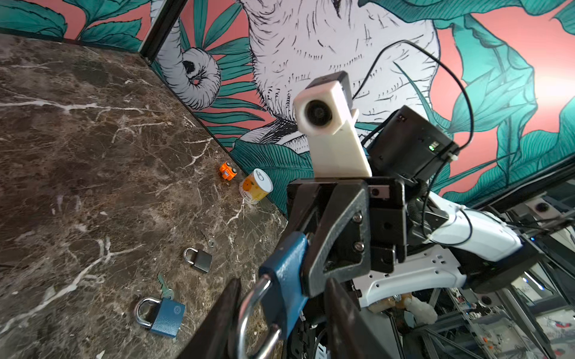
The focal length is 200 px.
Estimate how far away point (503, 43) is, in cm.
46.8
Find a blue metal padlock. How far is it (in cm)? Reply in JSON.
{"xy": [168, 310], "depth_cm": 27.6}
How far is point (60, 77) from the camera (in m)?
0.36
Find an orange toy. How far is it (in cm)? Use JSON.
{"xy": [228, 172], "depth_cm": 53.8}
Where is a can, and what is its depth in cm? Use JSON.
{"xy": [256, 186], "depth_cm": 54.1}
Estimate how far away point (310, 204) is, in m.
0.15
